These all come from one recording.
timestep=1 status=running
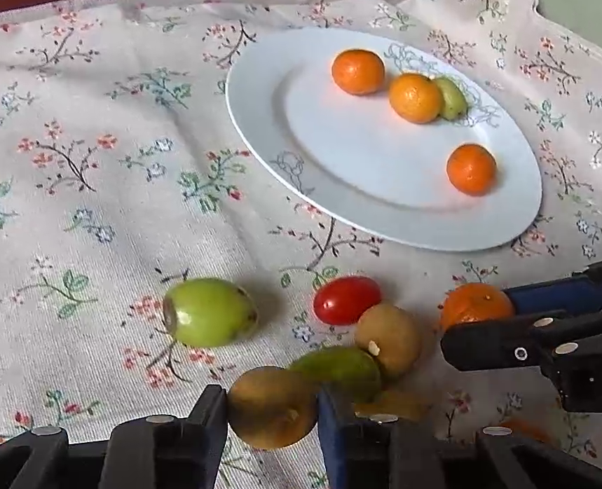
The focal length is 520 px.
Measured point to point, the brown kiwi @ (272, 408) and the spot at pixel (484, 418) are 11.3 cm apart.
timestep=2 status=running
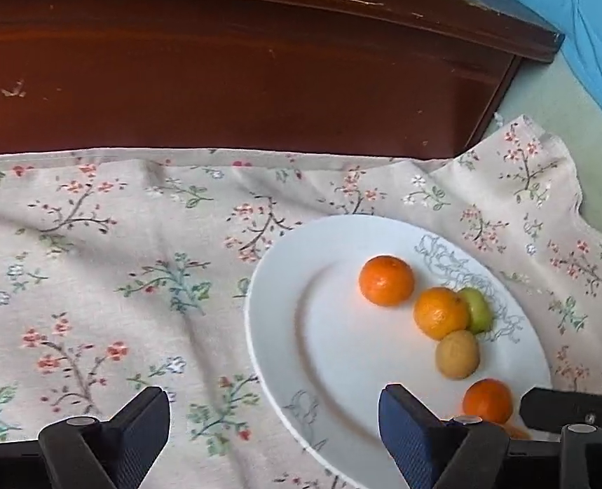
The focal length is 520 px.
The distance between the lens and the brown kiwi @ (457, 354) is 28.6 cm.
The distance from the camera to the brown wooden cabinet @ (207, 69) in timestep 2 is 30.9 cm.
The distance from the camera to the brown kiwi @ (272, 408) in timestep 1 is 14.1 cm.
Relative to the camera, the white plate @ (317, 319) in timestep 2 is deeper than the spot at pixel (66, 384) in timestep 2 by 7.2 cm.
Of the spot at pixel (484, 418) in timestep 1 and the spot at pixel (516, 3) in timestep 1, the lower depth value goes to the spot at pixel (484, 418) in timestep 1.
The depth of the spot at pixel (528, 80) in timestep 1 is 40.4 cm.
